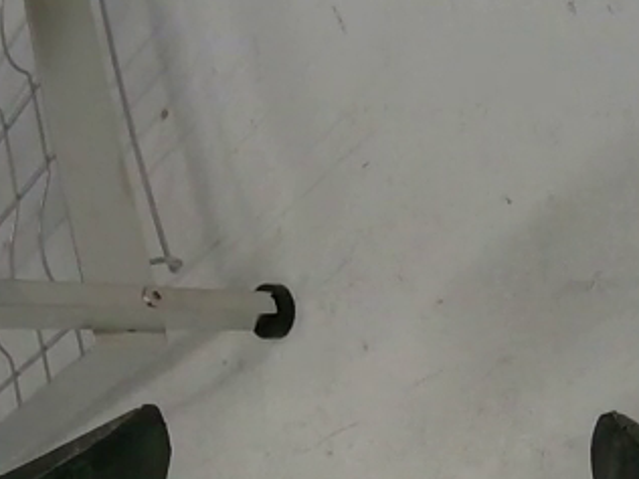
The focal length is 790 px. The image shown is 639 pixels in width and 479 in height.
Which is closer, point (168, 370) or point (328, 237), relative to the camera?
point (328, 237)

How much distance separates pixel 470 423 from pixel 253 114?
174 mm

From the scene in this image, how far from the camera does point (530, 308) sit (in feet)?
0.808

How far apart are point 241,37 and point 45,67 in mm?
84

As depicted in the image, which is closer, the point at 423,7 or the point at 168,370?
the point at 423,7

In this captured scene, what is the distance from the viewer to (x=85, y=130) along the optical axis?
13.28 inches

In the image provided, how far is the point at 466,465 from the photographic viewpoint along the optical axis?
0.260m

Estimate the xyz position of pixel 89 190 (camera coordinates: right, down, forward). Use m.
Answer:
(-0.088, -0.018, 0.323)

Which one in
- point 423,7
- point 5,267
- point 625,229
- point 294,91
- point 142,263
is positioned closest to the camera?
point 625,229

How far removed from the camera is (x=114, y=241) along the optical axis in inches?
12.47

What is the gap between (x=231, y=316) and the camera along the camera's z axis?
1.053ft

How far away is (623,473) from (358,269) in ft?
0.626

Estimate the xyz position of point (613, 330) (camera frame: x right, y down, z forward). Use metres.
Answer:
(0.087, 0.026, 0.224)

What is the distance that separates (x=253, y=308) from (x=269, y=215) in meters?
0.048

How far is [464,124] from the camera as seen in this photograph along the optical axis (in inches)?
10.76

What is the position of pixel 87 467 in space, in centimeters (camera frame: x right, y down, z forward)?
(-3.3, 3.3, 11.5)

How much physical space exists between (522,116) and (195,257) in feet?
0.623

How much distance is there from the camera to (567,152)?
24.2cm

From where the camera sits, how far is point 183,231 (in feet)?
1.310

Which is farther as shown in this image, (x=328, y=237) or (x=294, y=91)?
(x=294, y=91)

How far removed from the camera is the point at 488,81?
10.50 inches

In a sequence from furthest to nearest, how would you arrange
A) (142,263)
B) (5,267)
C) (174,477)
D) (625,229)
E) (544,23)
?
(5,267)
(174,477)
(142,263)
(544,23)
(625,229)

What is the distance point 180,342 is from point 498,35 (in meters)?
0.217
